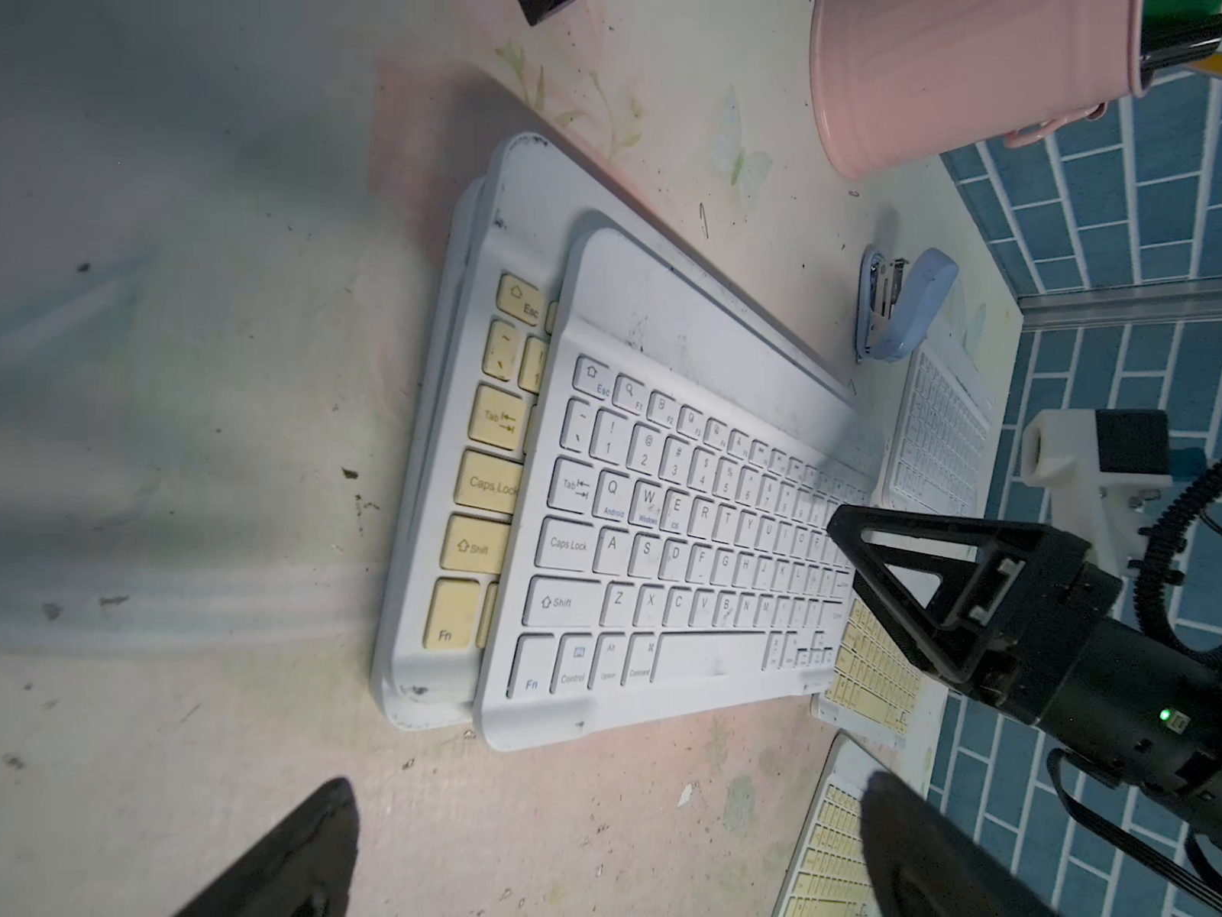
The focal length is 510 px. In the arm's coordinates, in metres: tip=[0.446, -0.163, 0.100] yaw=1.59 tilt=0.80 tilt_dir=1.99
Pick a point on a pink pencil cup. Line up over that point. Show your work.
Pink pencil cup: pixel (948, 79)
Spot straight below the gripper: (451, 651)
Gap right in the image ≈ 0.213 m
Gap up in the image ≈ 0.186 m
Image right, in the arm's axes = (cos(yaw), sin(yaw)) = (cos(1.59), sin(1.59)) = (-0.019, 1.000)
Image up, in the arm's axes = (-sin(yaw), cos(yaw)) = (-1.000, -0.019)
Move = gap right × image right + gap up × image up = 0.213 × (-0.019, 1.000) + 0.186 × (-1.000, -0.019) = (-0.190, 0.209) m
Goal = tip + move = (0.446, -0.163) + (-0.190, 0.209) = (0.256, 0.046) m
Length of the move = √((-0.190)² + 0.209²) = 0.282 m
Already lined up (within 0.02 m)? 0.282 ≥ 0.02, so no
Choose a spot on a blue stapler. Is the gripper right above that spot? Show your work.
Blue stapler: pixel (905, 305)
Spot straight below the gripper: (451, 651)
Gap right in the image ≈ 0.275 m
Gap up in the image ≈ 0.109 m
Image right, in the arm's axes = (cos(yaw), sin(yaw)) = (cos(1.59), sin(1.59)) = (-0.019, 1.000)
Image up, in the arm's axes = (-sin(yaw), cos(yaw)) = (-1.000, -0.019)
Move = gap right × image right + gap up × image up = 0.275 × (-0.019, 1.000) + 0.109 × (-1.000, -0.019) = (-0.114, 0.273) m
Goal = tip + move = (0.446, -0.163) + (-0.114, 0.273) = (0.332, 0.110) m
Length of the move = √((-0.114)² + 0.273²) = 0.296 m
Lined up (within 0.02 m)? 0.296 ≥ 0.02, so no
